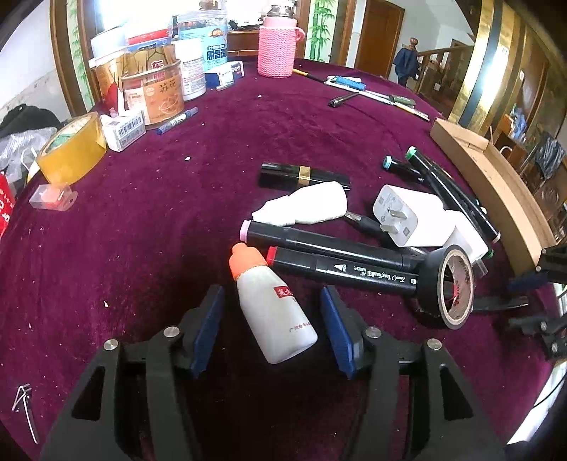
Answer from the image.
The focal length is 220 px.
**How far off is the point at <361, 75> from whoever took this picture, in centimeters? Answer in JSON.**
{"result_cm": 47.7}

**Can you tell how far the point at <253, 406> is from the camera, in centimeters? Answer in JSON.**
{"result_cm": 8.6}

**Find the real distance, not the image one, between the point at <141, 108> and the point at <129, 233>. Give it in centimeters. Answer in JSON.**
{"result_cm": 17.7}

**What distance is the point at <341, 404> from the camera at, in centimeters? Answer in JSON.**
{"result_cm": 8.8}

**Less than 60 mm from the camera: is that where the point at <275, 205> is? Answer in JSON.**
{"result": false}

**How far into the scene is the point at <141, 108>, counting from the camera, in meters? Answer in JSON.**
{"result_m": 0.205}

